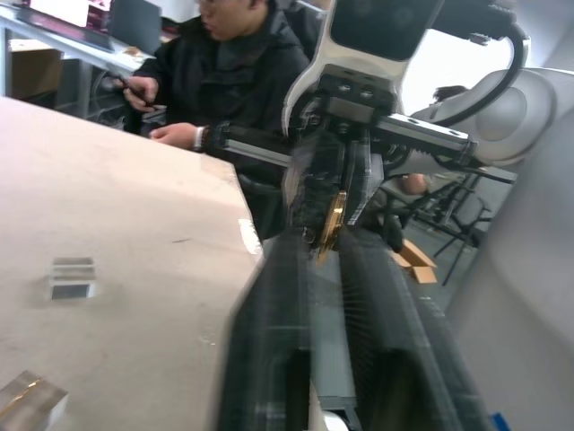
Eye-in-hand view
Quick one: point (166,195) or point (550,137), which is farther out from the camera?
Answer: point (166,195)
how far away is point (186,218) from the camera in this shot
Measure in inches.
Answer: 17
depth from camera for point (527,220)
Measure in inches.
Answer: 9
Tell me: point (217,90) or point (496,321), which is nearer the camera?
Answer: point (496,321)
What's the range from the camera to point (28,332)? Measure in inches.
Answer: 9
